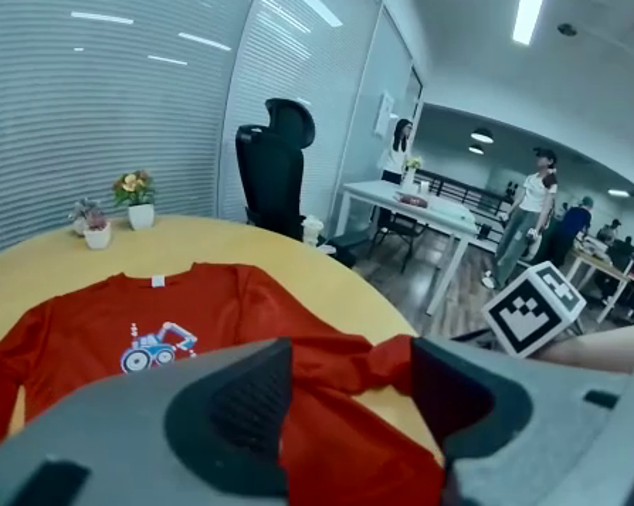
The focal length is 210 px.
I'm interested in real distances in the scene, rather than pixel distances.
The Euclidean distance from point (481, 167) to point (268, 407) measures 169.5 inches.
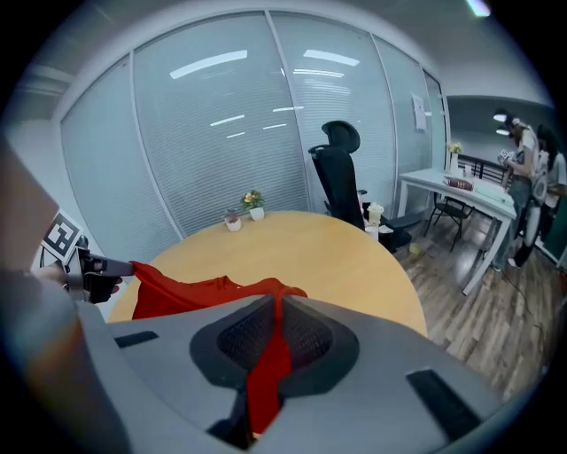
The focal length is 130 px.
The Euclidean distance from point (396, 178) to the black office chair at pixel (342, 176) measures 48.5 inches.
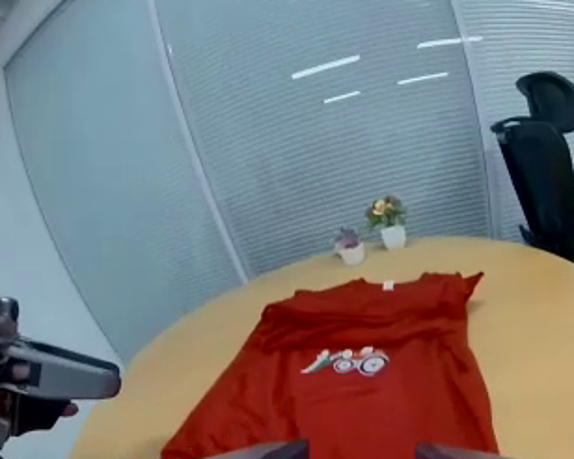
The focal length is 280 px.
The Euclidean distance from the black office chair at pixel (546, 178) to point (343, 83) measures 29.5 inches.
